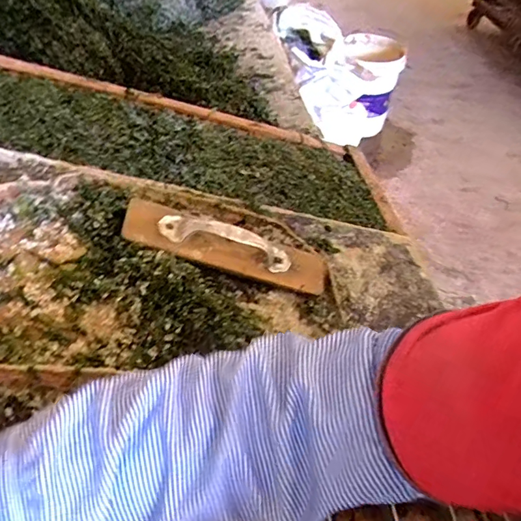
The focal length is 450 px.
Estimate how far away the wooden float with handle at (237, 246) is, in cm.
47.7
